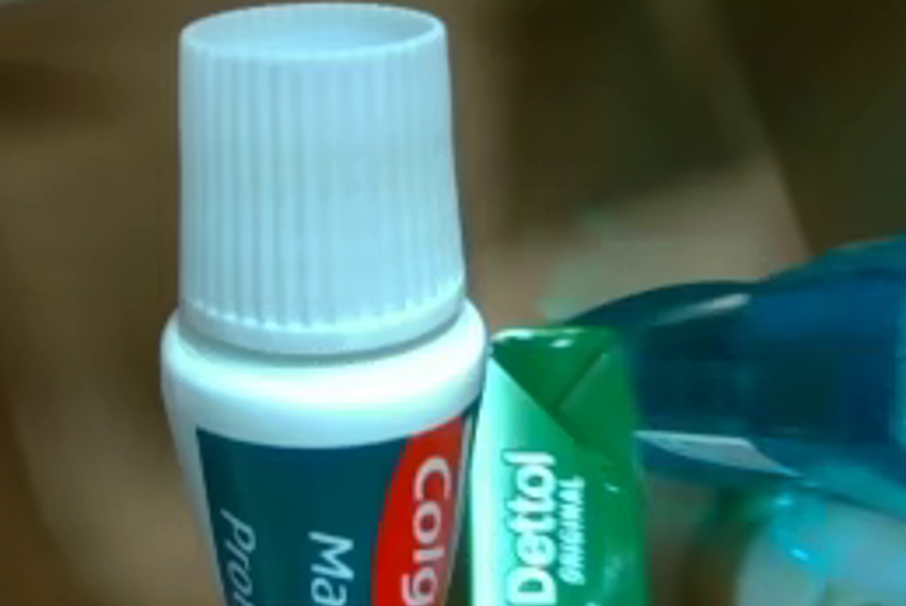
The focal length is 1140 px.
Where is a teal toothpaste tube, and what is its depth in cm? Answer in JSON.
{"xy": [327, 331], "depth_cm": 6.2}
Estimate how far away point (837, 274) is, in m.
0.14
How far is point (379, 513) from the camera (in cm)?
6.4
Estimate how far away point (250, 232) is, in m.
0.06
